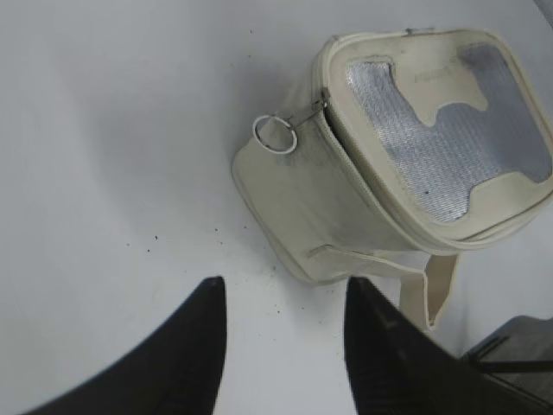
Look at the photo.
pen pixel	not visible
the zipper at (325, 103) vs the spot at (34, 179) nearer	zipper at (325, 103)
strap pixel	(436, 290)
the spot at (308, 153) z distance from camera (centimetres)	24.8
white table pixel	(111, 130)
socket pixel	not visible
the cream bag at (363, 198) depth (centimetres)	23.1
